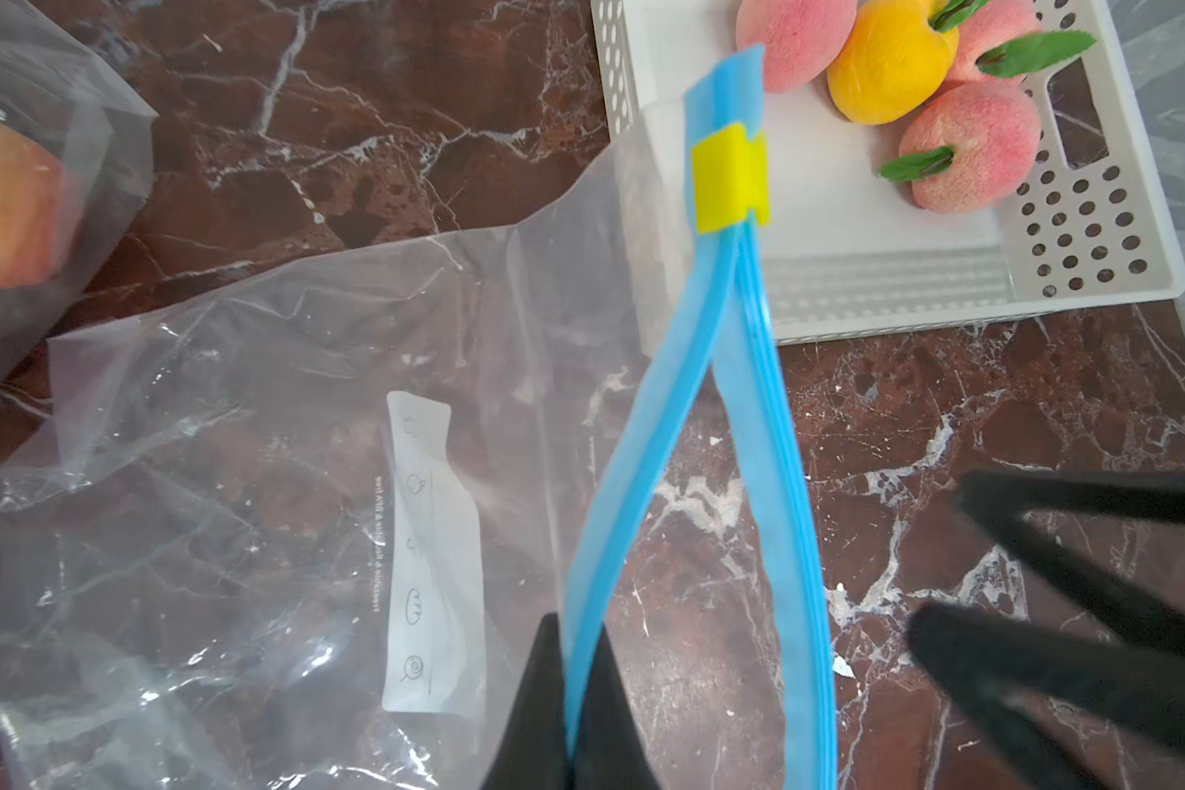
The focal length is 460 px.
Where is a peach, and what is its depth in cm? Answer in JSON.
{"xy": [798, 6], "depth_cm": 28.1}
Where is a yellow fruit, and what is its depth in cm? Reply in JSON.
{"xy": [890, 67], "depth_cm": 29.9}
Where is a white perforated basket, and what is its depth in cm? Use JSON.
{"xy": [872, 265], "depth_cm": 33.3}
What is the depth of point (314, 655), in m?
0.23
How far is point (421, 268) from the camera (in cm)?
26.8
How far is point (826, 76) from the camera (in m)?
0.35
